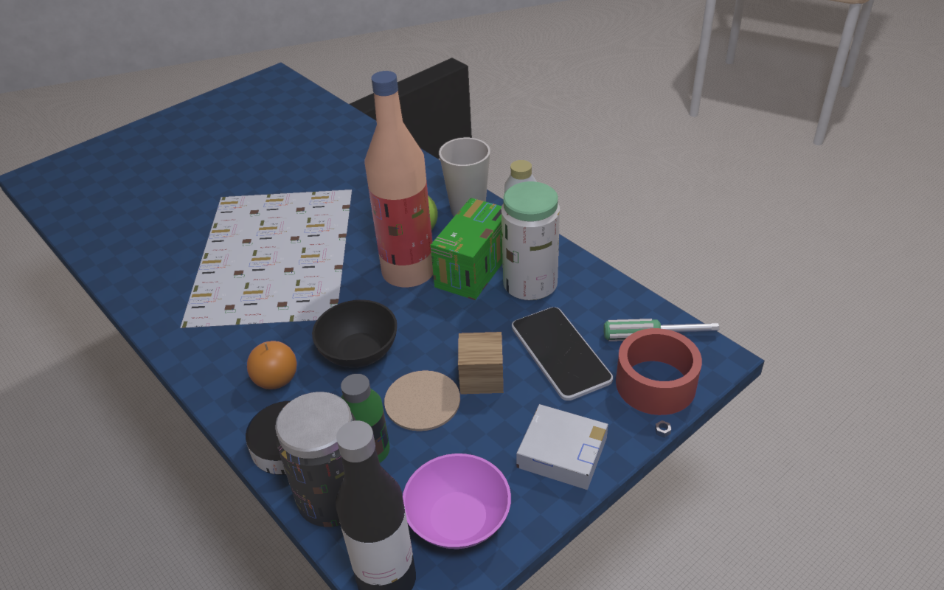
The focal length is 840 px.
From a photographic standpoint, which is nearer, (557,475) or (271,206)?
(557,475)

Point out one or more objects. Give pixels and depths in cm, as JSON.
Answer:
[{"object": "bottle", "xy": [397, 191], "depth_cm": 105.6}]

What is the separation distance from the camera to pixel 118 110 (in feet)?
9.27

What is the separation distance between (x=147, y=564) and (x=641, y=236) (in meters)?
1.40

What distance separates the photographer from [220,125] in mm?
1510

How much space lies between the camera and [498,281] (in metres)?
1.17

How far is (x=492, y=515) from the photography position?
882mm

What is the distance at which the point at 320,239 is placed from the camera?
1253 millimetres

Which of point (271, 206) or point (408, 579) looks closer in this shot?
point (408, 579)

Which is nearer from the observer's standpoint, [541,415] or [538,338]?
[541,415]

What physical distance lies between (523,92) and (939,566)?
1861 mm

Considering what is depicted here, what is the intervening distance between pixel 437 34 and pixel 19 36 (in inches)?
56.69

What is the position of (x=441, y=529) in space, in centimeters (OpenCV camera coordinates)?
(-3.2, 24.5, 87.9)

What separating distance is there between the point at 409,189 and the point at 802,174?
168.0 cm

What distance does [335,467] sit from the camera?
823mm

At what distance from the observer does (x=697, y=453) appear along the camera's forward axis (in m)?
1.70

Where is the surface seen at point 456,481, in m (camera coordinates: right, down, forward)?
(-0.017, 0.203, 0.913)

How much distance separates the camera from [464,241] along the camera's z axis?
3.647 feet
